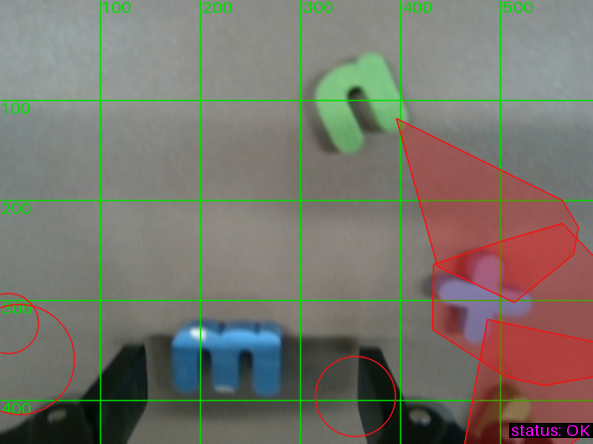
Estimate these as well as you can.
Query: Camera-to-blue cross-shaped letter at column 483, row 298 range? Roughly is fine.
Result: 15cm
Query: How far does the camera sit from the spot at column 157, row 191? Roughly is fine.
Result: 15cm
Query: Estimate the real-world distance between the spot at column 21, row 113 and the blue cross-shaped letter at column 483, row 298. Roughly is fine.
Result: 16cm
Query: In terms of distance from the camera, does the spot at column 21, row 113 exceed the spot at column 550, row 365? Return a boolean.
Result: false
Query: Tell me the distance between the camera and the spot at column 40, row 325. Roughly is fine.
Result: 16cm
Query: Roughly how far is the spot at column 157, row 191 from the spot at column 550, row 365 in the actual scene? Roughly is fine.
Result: 15cm
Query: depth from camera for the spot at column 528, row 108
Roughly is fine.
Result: 14cm
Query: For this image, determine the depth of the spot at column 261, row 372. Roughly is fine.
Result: 15cm
